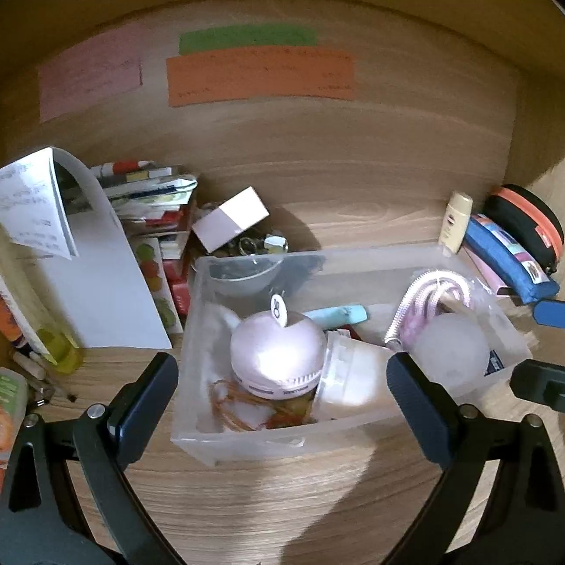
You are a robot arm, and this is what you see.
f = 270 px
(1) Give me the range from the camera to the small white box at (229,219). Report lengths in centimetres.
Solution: 25.0
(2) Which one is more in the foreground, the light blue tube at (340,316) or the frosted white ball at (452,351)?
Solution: frosted white ball
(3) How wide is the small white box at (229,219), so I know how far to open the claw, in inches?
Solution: 1.3
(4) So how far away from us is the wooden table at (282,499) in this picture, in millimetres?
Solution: 143
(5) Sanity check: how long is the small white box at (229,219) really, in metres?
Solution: 0.072
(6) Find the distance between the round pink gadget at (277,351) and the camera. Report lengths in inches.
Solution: 5.7
